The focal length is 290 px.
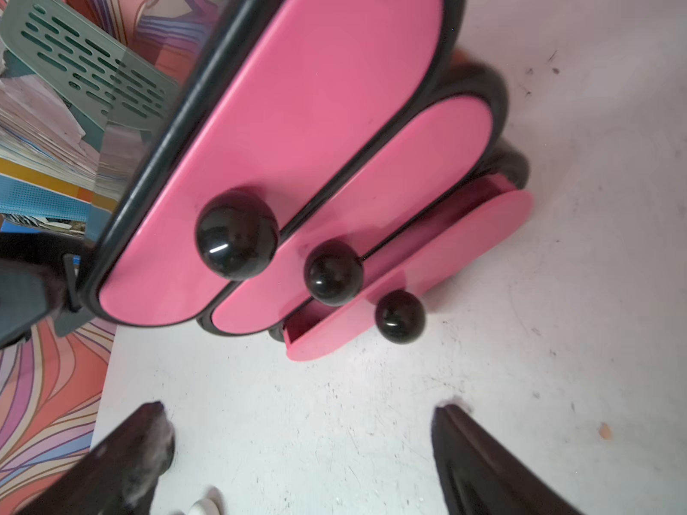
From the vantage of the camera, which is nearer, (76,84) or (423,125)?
(423,125)

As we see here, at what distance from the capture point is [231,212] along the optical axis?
93 millimetres

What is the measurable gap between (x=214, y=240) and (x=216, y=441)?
1.005ft

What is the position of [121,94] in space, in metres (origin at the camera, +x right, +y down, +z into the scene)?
(-0.288, -0.197, 0.338)

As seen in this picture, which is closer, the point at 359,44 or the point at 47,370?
the point at 359,44

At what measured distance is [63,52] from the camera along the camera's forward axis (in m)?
0.291

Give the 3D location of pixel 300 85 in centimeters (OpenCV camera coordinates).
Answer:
(-1.3, -4.6, 8.1)

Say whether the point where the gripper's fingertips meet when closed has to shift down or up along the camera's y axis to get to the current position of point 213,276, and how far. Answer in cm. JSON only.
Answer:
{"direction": "up", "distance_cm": 4.2}

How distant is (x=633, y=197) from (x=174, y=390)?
48.5 cm

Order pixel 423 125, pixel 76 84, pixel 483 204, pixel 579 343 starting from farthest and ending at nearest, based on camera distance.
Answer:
pixel 76 84 → pixel 579 343 → pixel 483 204 → pixel 423 125

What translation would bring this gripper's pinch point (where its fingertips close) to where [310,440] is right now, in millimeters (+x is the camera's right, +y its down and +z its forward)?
(-17, 92, 146)

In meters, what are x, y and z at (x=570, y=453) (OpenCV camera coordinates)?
(0.110, 0.090, 0.158)

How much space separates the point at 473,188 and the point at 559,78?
0.390 ft

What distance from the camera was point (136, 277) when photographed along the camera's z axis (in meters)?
0.111

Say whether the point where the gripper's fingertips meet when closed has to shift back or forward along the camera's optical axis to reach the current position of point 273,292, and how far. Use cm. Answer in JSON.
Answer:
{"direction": "forward", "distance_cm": 6.3}

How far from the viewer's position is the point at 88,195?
0.325 meters

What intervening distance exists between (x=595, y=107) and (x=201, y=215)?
0.225 metres

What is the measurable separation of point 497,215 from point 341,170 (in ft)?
0.302

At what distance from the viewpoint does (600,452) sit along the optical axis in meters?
0.153

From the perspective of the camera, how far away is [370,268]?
166 mm

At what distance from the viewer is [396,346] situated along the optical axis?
0.719 ft

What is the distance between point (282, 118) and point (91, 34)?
432mm

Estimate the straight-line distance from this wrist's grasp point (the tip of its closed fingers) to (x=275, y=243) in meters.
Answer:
0.058

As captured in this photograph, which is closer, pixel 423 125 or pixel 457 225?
pixel 423 125

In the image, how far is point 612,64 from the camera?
0.190 metres

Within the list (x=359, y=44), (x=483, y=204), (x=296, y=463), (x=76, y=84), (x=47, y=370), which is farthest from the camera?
(x=47, y=370)

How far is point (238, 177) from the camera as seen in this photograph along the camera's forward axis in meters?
0.095
